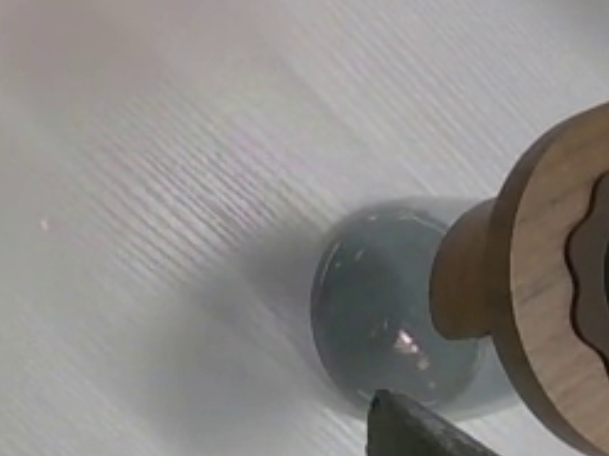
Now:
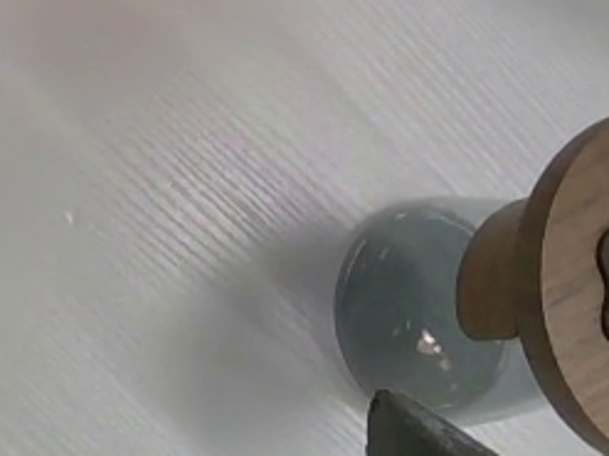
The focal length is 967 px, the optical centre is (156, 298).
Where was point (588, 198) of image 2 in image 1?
[555, 196]
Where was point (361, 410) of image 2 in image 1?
[348, 411]
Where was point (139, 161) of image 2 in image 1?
[113, 167]
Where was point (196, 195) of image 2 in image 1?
[170, 200]
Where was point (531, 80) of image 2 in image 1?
[501, 80]
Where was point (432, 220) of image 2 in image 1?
[406, 221]
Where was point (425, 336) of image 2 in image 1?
[402, 336]
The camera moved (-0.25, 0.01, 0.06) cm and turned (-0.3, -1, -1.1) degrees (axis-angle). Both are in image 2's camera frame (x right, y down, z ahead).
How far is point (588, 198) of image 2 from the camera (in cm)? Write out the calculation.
In image 1: (555, 196)
Lens distortion: small
Without the rotation = (555, 196) rotated by (0.3, 1, 1.1) degrees = (577, 198)
Parallax in x = 577 - 588 = -11 px
Pixels from centre = 577 - 156 = 421 px
Depth = (focal length · move right - pixels from centre · move ahead) / parallax = (967 · (-0.25) - 421 · 0.06) / (-11) = (-241.75 - 25.26) / (-11) = -267.01 / (-11) = 24.3 cm
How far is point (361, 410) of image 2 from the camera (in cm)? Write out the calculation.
In image 1: (348, 411)
Lens distortion: small
Without the rotation = (348, 411) rotated by (0.3, 1, 1.1) degrees = (363, 410)
Parallax in x = 363 - 361 = 2 px, too small to triangulate
Depth ≈ 37.4 cm
